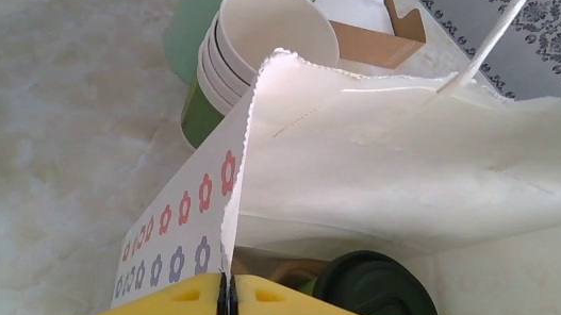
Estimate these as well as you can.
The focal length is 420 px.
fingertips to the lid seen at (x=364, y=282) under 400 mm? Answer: Yes
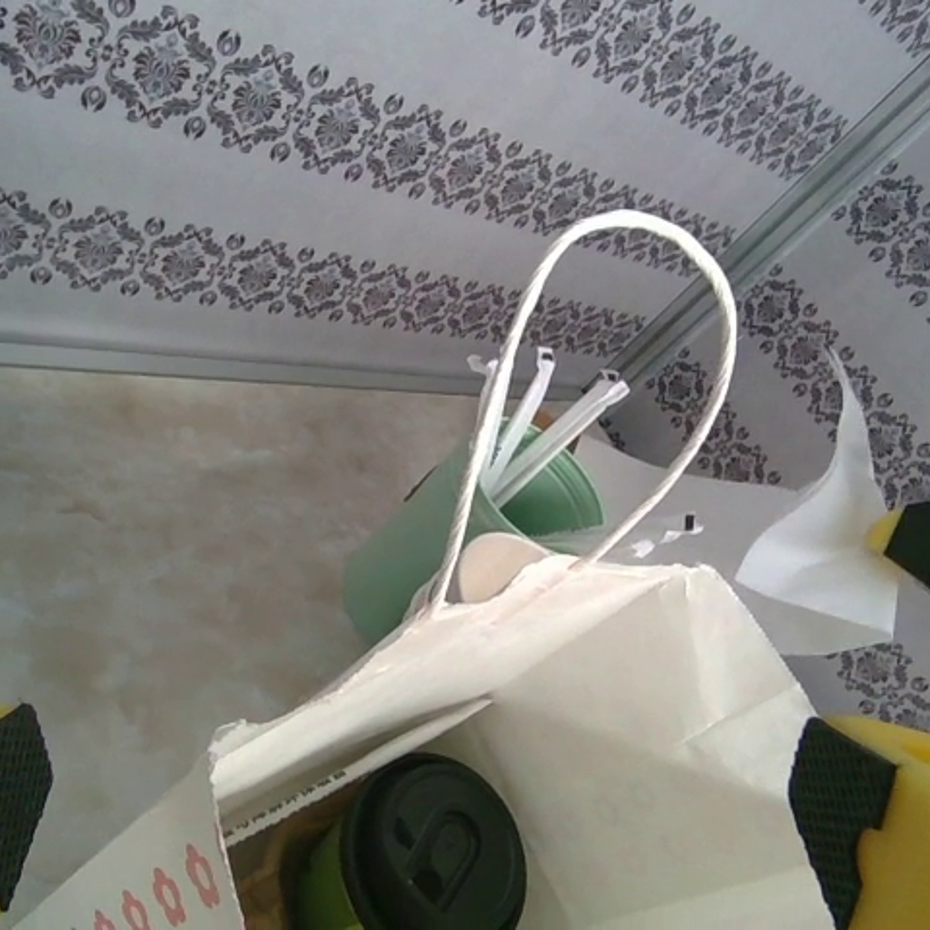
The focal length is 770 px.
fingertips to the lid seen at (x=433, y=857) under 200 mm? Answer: No
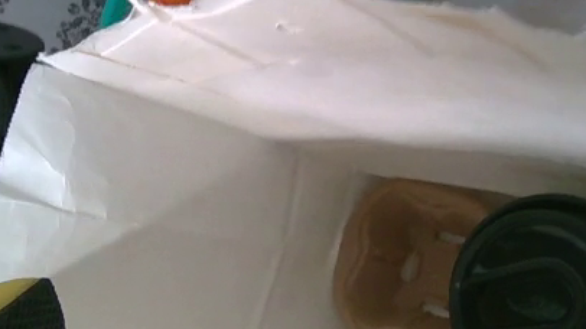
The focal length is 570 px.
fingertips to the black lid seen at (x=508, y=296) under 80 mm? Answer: No
